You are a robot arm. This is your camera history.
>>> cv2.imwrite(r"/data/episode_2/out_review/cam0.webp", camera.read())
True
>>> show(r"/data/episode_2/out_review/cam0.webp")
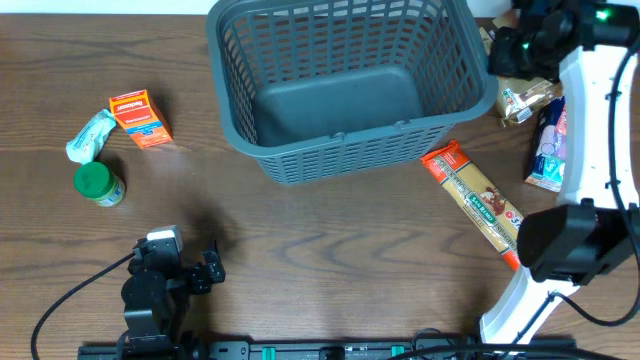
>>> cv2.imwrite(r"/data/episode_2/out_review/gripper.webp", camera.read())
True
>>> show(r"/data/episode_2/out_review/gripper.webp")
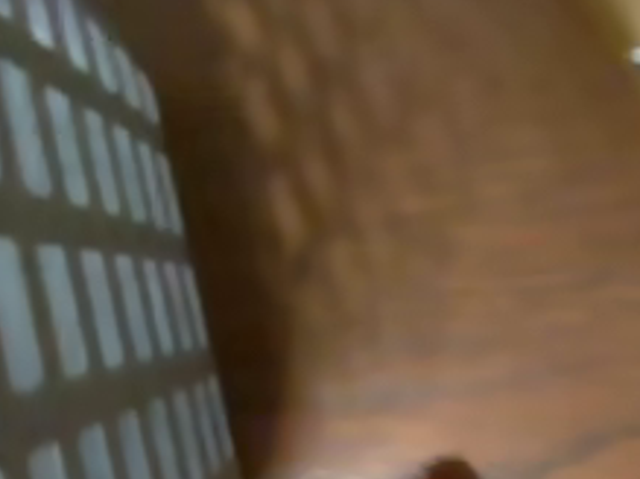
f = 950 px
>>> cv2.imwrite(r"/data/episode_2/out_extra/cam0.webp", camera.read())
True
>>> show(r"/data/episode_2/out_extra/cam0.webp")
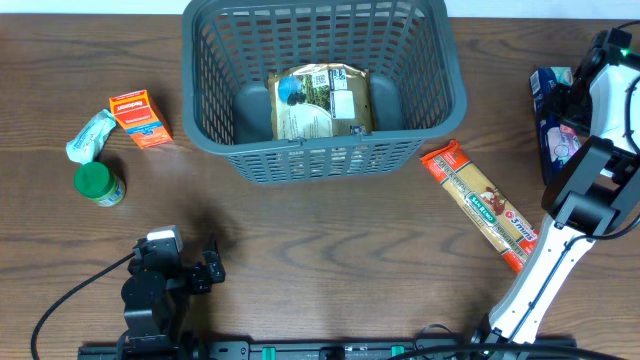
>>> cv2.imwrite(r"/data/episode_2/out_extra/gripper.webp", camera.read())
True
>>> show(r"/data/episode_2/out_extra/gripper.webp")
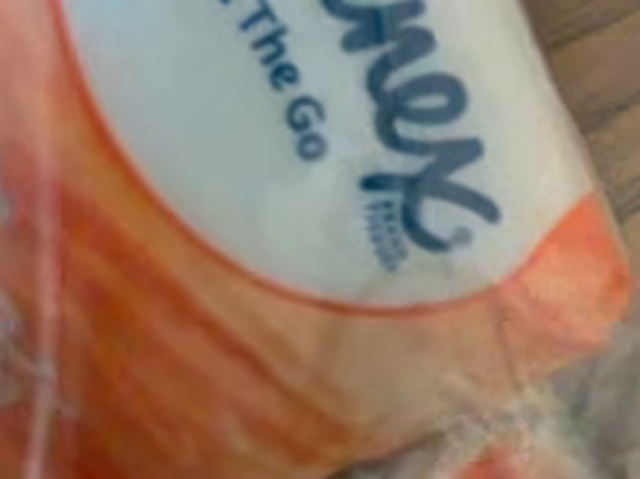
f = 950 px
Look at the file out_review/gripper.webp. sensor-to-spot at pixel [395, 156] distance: 334 mm
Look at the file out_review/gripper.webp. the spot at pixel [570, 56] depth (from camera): 324 mm
